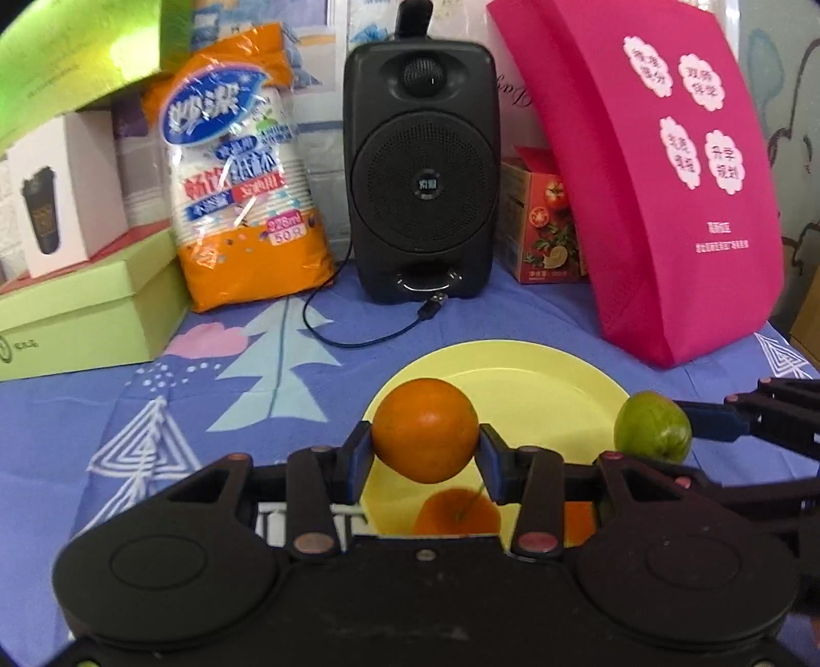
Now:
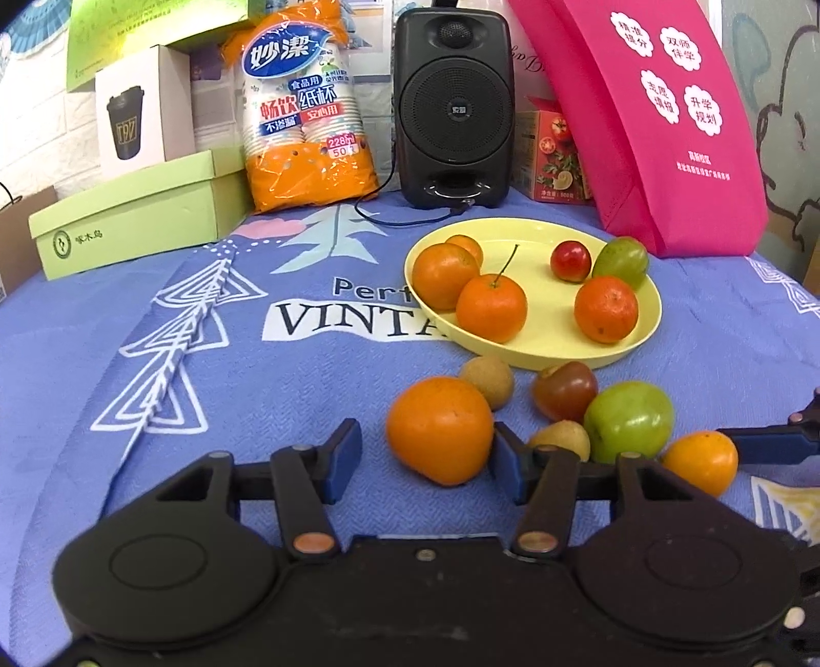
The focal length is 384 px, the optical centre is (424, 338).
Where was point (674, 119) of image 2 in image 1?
[695, 182]
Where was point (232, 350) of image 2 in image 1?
hidden
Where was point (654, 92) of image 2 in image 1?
[674, 148]
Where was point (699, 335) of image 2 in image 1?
hidden
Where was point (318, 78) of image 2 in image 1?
[252, 140]
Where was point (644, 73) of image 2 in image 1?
[664, 122]
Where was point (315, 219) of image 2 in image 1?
[260, 327]
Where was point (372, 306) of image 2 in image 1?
hidden
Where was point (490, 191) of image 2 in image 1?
[467, 280]
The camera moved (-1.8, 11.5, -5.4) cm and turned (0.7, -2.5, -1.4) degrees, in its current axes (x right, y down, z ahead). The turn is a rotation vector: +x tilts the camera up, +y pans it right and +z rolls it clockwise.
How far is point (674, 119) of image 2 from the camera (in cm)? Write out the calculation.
Match in image 1: (695, 182)
Lens distortion: too large to triangulate
Depth by eye: about 31.7 cm
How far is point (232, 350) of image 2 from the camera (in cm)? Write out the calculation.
Match in image 1: hidden, so can't triangulate
Depth by eye: about 20.3 cm
